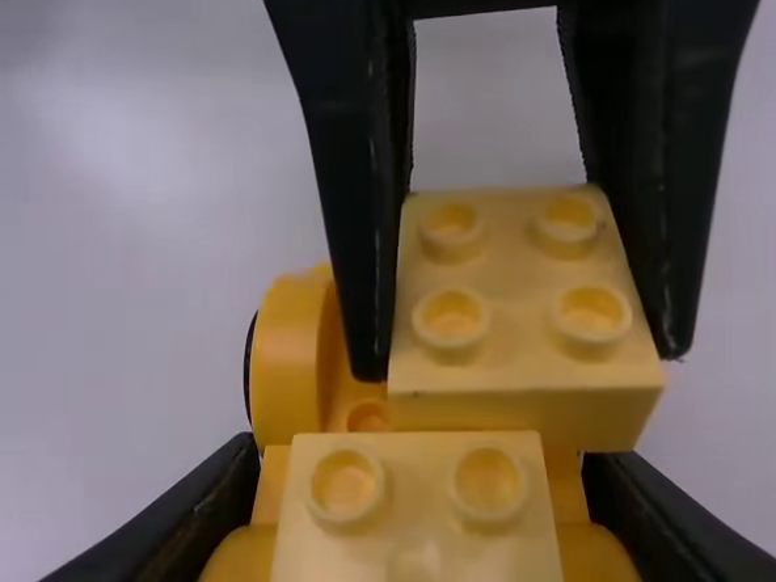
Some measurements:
distance, fingertips to the block at x=526, y=279:
4.4 cm.
